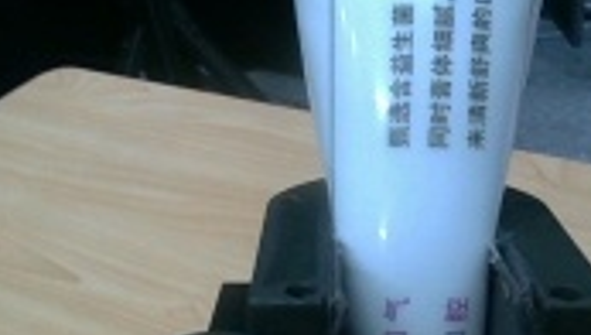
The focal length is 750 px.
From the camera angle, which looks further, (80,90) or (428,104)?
(80,90)

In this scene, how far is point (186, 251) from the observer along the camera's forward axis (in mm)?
418

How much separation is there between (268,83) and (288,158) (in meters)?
1.371

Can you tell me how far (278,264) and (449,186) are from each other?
0.068 feet

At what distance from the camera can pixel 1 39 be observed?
128.3cm

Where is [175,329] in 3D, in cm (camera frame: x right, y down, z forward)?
(-5.9, 8.1, 36.7)

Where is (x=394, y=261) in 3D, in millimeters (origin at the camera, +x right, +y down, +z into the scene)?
(11, 11, 83)

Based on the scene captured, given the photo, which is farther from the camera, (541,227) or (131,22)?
(131,22)

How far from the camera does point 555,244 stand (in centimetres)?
8.6

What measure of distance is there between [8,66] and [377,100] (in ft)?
4.374

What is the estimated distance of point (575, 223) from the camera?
1.263 ft

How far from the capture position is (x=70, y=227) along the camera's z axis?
0.457 metres

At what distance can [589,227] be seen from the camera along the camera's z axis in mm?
379

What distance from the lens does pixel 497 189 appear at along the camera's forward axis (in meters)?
0.083

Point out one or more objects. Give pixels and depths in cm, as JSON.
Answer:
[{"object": "tube", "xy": [428, 8], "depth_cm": 7.5}]

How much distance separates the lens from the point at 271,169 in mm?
476

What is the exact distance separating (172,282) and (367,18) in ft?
1.110

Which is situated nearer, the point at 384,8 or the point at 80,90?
the point at 384,8
